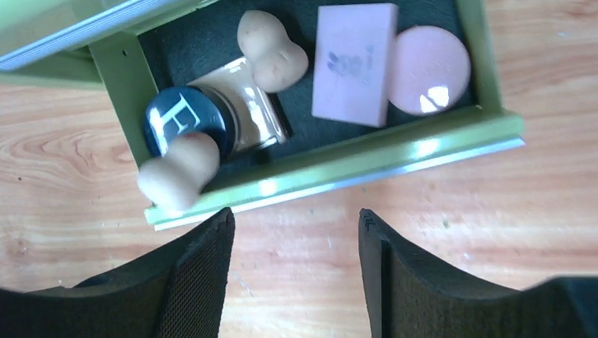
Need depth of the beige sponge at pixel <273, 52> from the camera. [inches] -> ~8.8 in.
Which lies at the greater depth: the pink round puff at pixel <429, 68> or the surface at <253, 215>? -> The surface at <253, 215>.
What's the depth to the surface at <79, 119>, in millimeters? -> ~330 mm.
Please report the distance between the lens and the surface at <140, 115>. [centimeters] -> ~25.7 cm.
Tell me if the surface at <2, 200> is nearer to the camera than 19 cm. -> Nope.
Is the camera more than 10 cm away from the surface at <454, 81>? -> Yep.
